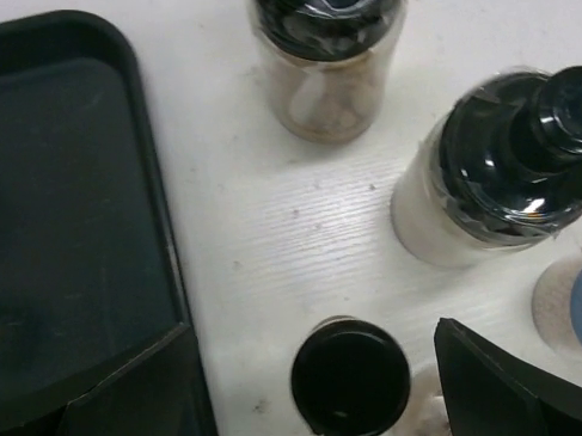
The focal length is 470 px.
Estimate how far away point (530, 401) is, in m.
0.082
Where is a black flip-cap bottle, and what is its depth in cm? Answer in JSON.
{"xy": [519, 160], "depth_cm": 14.5}
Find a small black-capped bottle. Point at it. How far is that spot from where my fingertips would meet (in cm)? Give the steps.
Where the fingertips would meet: at (313, 332), depth ≈ 14.9 cm
Small black-capped bottle: at (350, 379), depth ≈ 15.1 cm
Ahead = object depth - fingertip depth = 15.1 - 14.9 = 0.2 cm
Right of the fingertips ≈ 1.2 cm
Down from the fingertips ≈ 1.5 cm
Distance = √(ahead² + right² + down²) = √(0.2² + 1.2² + 1.5²) = 1.9 cm
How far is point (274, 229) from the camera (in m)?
0.266
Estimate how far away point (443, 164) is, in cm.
16.3
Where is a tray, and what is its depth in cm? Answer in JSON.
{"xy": [54, 196], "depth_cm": 26.5}
